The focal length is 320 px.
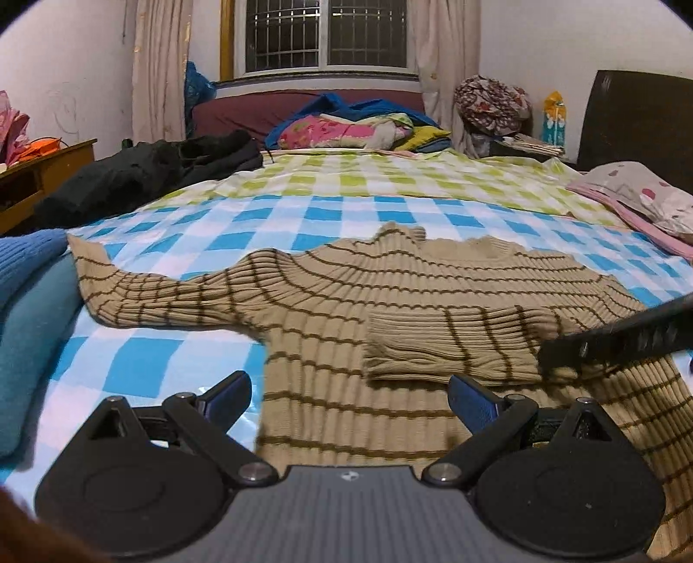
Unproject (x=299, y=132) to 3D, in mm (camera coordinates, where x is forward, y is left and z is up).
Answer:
(1687, 297, 971)

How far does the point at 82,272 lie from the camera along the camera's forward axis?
0.26m

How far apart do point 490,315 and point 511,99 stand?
1.99 metres

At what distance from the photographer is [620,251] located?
0.48m

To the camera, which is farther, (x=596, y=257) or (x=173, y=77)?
(x=173, y=77)

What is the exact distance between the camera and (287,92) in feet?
5.86

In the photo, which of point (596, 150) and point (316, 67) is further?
point (316, 67)

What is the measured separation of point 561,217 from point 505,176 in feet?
1.04

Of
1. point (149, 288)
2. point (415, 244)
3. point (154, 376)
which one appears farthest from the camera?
point (415, 244)

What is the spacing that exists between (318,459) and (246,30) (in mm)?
2807

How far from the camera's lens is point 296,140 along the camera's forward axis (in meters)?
1.69

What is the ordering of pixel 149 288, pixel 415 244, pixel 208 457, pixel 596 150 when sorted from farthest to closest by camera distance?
1. pixel 596 150
2. pixel 415 244
3. pixel 149 288
4. pixel 208 457

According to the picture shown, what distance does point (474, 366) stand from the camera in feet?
0.65

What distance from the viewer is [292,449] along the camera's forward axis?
15.7 cm

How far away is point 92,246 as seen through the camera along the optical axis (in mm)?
315

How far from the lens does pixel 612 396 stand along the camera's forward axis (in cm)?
17.2

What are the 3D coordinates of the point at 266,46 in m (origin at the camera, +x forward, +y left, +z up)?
(1.869, 0.648, 1.945)

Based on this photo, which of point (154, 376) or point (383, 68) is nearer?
point (154, 376)

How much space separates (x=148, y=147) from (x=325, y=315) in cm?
75.3

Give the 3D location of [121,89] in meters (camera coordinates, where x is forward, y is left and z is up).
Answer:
(1.536, 1.677, 1.538)

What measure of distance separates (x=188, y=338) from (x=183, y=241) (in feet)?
0.81

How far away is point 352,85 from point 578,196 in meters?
1.72

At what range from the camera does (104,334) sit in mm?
231
